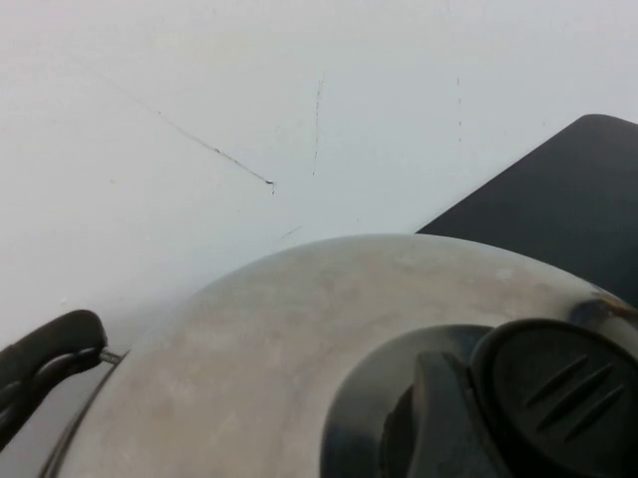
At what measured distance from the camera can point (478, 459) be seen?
76 mm

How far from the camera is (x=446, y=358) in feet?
0.35

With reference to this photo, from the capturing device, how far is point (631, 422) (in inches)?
4.18
